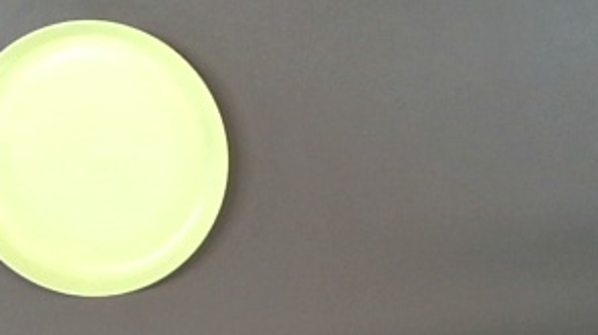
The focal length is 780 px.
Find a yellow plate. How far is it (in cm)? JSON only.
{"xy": [89, 146], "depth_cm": 53.8}
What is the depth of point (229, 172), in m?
0.541
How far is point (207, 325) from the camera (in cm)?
56.2
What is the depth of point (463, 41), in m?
0.516
